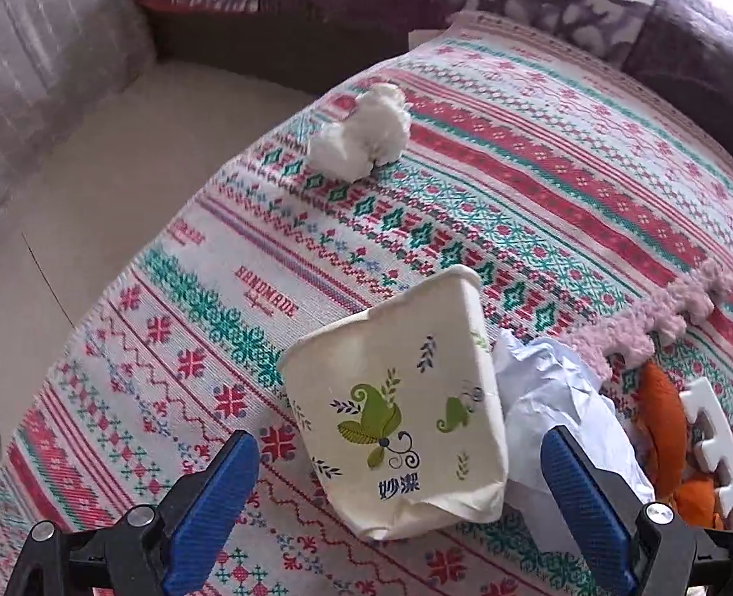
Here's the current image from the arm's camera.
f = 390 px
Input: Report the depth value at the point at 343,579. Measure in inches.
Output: 4.8in
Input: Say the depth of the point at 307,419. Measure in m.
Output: 0.133m
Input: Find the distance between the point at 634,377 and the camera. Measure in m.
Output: 0.151m
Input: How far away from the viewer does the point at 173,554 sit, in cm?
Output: 6.0cm
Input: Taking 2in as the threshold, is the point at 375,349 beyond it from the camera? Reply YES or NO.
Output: YES
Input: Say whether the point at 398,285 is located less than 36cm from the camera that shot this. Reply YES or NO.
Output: YES
